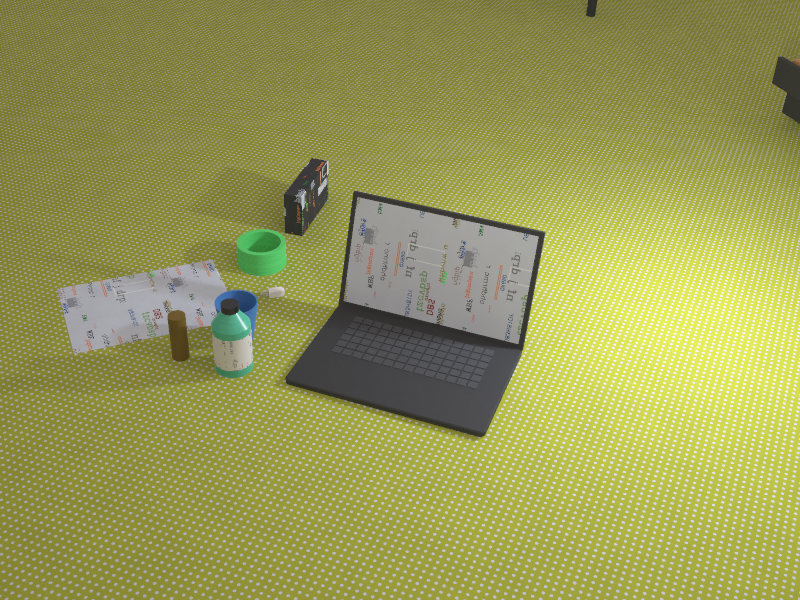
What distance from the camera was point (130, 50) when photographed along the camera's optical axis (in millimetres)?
2909

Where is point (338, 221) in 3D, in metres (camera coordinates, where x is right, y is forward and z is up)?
(-0.129, 2.201, 0.165)

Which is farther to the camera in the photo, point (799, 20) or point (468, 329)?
point (799, 20)

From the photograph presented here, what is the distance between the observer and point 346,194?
2.294 metres

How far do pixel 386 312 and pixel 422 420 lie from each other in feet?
0.922

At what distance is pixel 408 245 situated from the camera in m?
1.863

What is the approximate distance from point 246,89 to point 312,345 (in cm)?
111.5

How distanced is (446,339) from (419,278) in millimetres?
119

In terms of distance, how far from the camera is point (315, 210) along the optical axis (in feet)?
7.222

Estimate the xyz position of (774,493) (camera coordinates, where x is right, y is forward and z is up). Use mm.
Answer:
(569, 1593, -294)

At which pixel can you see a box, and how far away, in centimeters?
(306,197), 212.6 centimeters

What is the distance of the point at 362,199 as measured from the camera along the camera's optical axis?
1870mm

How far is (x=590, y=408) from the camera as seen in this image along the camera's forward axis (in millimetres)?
1740

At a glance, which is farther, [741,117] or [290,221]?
[741,117]

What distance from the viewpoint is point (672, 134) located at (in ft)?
8.492

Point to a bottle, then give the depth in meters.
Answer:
(232, 340), 1.728 meters

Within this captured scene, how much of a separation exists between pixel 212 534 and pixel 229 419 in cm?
24.3

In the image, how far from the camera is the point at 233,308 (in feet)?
5.626

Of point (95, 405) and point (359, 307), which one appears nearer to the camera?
point (95, 405)
